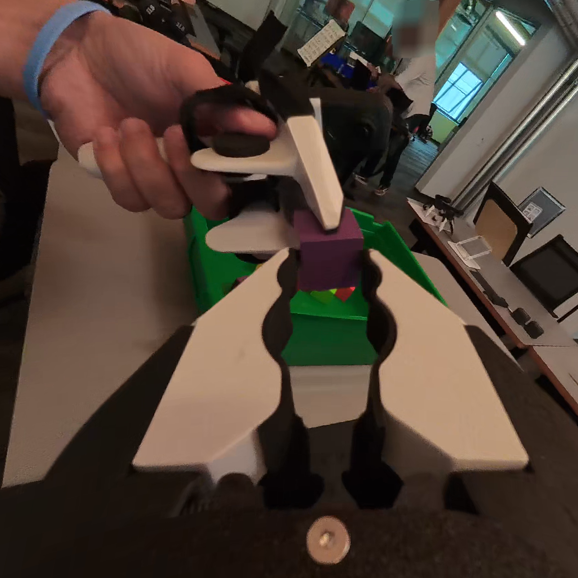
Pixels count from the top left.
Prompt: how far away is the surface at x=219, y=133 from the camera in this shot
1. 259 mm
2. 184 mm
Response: 2

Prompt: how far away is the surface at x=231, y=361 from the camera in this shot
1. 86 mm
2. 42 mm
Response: 1

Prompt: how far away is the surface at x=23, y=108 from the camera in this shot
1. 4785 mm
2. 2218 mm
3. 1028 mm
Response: 2

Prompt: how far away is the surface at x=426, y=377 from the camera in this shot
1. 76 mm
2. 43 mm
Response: 1

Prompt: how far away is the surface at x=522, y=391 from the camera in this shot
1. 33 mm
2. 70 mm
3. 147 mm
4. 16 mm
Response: 2

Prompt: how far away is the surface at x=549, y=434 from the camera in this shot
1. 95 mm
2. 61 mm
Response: 2

